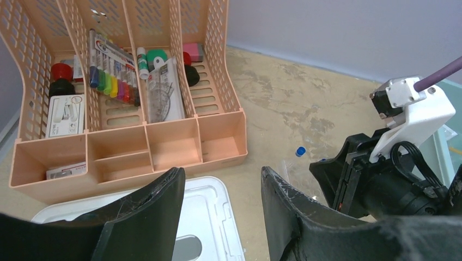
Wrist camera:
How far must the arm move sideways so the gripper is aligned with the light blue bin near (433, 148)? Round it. It comes to 35 centimetres right.
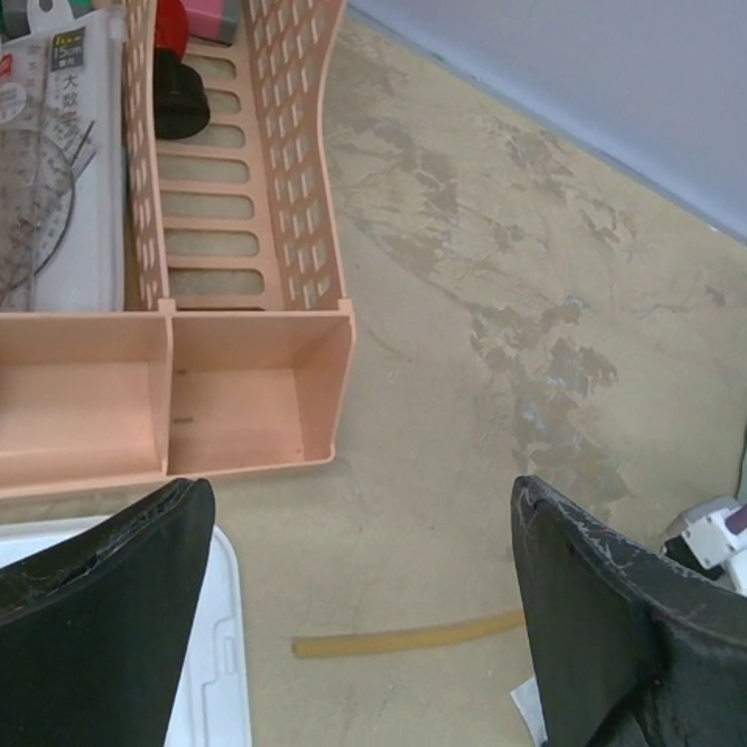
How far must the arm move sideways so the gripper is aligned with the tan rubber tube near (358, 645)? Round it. It comes to 1 centimetre left.
